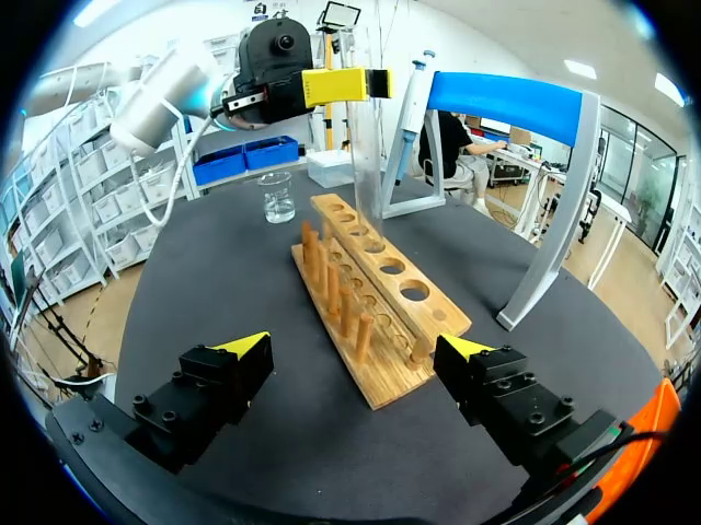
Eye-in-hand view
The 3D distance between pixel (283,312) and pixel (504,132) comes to 2244mm.
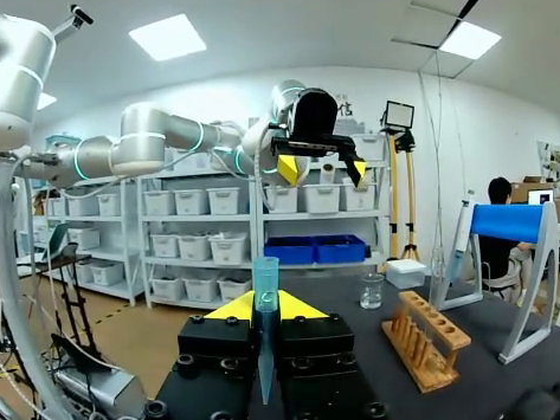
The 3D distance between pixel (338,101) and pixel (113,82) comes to 2823mm.
